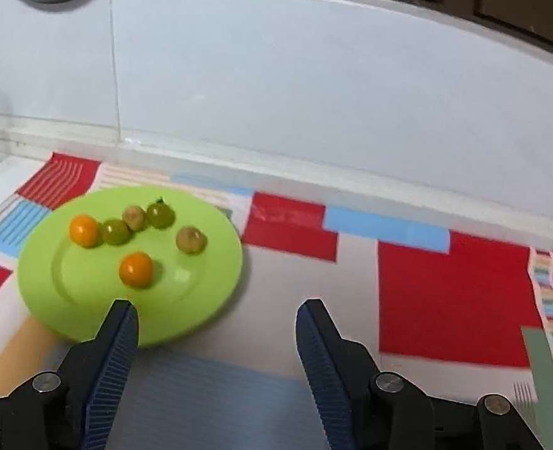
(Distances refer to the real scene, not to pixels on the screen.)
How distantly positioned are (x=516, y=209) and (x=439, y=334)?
8.25 inches

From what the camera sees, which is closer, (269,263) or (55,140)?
(269,263)

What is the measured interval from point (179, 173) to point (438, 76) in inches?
12.47

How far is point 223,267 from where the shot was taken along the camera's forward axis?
348 mm

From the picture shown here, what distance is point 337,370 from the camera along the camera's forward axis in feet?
0.290

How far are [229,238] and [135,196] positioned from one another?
0.124 metres

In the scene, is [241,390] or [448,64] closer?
[241,390]

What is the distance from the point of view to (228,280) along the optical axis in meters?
0.334

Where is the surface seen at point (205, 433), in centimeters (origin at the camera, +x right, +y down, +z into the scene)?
(-4.5, 14.8, 24.1)

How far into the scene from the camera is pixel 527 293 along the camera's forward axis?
1.266 ft

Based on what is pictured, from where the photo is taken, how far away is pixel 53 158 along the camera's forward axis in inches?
18.00

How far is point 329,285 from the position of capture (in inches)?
14.61

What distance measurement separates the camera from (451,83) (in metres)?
0.352

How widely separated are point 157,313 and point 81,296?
74 millimetres

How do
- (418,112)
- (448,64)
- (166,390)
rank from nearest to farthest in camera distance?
(166,390)
(448,64)
(418,112)

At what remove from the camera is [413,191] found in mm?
431

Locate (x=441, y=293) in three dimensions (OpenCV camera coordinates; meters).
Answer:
(0.175, 0.072, 0.377)

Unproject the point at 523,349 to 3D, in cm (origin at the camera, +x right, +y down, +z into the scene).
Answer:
(26.0, 12.9, 32.6)

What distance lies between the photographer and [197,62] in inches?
15.16

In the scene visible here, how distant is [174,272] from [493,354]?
323mm

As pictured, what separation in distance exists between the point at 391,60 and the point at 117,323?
1.163ft

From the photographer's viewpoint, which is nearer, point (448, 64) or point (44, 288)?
point (44, 288)

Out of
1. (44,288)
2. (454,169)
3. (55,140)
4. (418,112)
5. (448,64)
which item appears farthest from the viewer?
(55,140)
